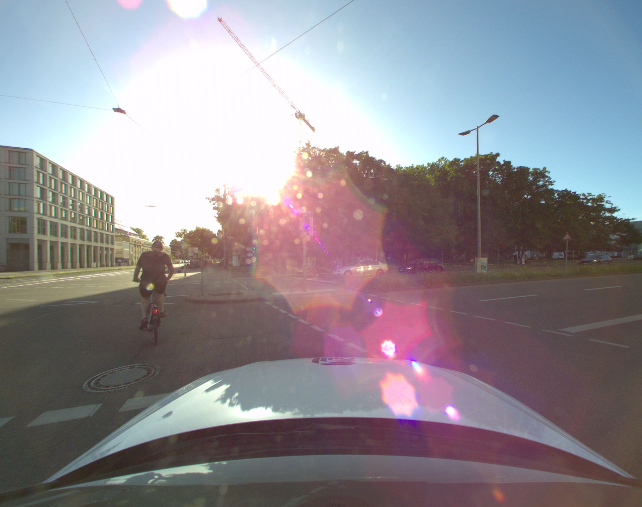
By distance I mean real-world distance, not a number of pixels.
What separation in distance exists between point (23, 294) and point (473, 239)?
47777 millimetres

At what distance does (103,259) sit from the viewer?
80586 millimetres

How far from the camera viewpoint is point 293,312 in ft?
23.7

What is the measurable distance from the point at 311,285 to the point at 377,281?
3895 millimetres

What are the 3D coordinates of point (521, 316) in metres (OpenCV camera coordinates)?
(4.96, 1.55, 6.31)

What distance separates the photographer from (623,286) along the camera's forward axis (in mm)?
11171

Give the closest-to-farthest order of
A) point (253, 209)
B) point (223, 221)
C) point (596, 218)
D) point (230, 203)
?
point (253, 209) → point (223, 221) → point (230, 203) → point (596, 218)

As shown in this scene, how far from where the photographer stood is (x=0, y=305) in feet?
29.5

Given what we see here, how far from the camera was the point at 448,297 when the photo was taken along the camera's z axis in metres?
9.15

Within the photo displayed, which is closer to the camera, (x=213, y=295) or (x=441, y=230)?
(x=213, y=295)

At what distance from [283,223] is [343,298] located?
66.2 feet

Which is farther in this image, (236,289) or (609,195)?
(609,195)

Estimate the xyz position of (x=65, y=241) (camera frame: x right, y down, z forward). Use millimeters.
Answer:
(-57978, -2573, 61904)

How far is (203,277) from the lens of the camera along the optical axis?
9.95 metres

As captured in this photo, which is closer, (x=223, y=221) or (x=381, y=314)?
(x=381, y=314)

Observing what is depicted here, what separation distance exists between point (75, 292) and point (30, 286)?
19.3ft

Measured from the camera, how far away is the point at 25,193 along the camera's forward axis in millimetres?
52033

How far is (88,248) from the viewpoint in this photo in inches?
2868

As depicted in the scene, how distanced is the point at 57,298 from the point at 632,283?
25.4 m

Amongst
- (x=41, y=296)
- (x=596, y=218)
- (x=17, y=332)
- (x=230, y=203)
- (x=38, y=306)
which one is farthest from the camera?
(x=596, y=218)

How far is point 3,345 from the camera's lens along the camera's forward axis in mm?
4755

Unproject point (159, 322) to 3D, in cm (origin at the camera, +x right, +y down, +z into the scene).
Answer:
(-268, 113, 446)

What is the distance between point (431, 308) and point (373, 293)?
3.24 metres
